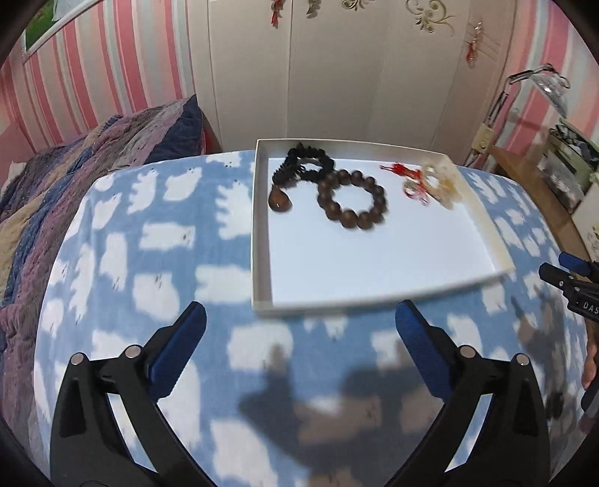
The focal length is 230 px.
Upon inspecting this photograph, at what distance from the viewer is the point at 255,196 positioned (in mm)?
244

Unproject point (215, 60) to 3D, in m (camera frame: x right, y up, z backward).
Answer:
(-0.332, 0.705, -0.667)

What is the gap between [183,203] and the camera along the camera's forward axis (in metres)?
0.265

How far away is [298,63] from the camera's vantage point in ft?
2.396

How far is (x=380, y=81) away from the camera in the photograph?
0.804 m

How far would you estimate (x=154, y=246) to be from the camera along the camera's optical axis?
0.742 feet

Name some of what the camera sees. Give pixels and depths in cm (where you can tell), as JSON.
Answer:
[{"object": "black beaded necklace", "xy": [307, 163]}, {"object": "brown bead bracelet", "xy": [352, 199]}, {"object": "striped quilt", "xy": [75, 180]}, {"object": "shallow white tray", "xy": [262, 232], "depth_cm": 24.7}]

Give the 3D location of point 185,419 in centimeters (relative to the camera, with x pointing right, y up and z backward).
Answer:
(-9.6, -15.3, -13.3)

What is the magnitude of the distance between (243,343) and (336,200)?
19.7 cm

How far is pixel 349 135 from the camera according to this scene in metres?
1.040

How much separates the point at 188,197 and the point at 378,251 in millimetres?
243

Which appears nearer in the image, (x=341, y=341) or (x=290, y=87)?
(x=341, y=341)

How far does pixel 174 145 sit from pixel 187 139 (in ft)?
0.212

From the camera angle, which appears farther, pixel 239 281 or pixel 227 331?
pixel 239 281

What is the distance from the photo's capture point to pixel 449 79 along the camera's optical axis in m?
0.744

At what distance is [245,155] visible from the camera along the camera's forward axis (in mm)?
328

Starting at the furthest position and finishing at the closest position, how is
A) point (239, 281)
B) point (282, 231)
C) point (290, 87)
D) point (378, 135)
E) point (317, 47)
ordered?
point (378, 135) > point (290, 87) > point (317, 47) > point (282, 231) > point (239, 281)

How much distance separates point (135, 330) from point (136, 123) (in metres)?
1.209
